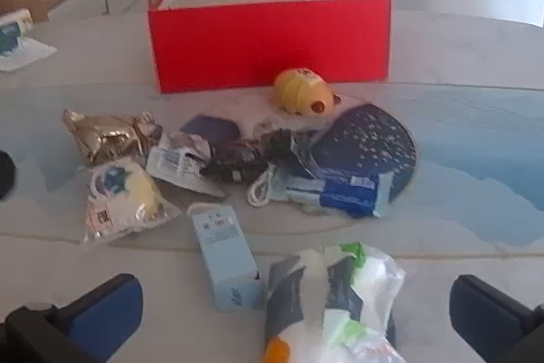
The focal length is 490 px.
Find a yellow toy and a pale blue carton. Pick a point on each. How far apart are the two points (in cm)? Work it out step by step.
Yellow toy: pixel (303, 93), depth ~ 48.4 cm
Pale blue carton: pixel (225, 252), depth ~ 31.7 cm
Gap across the image ~ 14.0 cm
Depth gap = 48.4 - 31.7 = 16.7 cm
Total distance = sqrt(gap across the image**2 + depth gap**2) = sqrt(14.0**2 + 16.7**2) = 21.8 cm
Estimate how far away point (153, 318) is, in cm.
30.8
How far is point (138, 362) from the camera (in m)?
0.28
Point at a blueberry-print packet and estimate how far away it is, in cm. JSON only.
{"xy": [123, 196], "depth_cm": 35.7}
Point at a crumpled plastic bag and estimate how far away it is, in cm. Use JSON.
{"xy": [335, 327], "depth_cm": 24.2}
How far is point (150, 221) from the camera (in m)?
0.36
